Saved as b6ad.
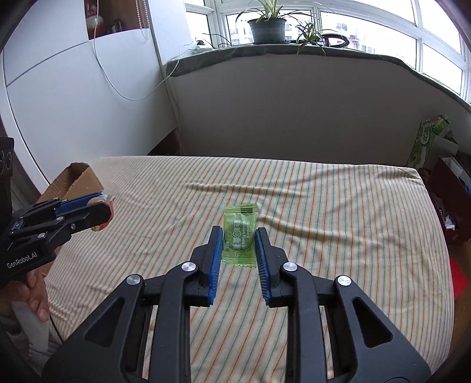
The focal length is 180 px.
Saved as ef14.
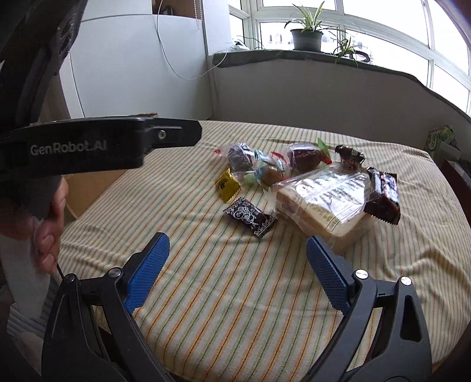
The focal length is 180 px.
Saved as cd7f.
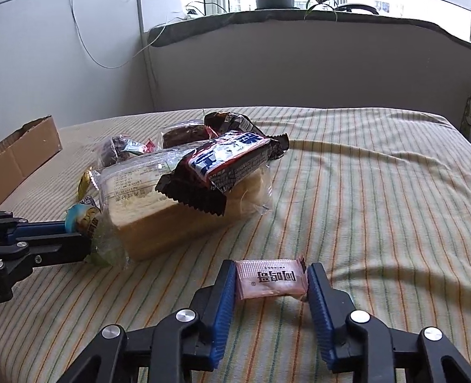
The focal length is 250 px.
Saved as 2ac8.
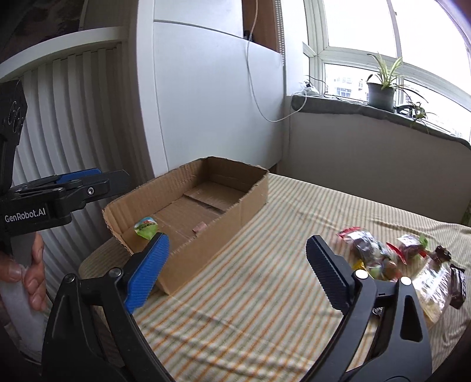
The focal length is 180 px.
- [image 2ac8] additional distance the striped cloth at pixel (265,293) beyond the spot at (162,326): 41 millimeters.
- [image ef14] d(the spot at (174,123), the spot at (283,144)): 240 millimeters.
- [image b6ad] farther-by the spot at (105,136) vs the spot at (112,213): 343 millimeters.
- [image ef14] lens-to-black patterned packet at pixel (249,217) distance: 177 millimeters.
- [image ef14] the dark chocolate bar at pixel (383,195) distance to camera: 115 millimeters.
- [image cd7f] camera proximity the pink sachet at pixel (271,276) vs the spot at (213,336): The spot at (213,336).
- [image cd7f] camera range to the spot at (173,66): 769 millimeters.
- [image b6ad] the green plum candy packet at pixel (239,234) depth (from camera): 125 millimeters.
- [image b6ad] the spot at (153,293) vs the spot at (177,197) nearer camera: The spot at (153,293).
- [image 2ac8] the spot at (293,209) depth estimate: 324 millimeters.
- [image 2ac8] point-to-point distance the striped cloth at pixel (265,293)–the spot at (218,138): 399 millimeters.
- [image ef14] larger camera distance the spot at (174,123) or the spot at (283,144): The spot at (283,144).
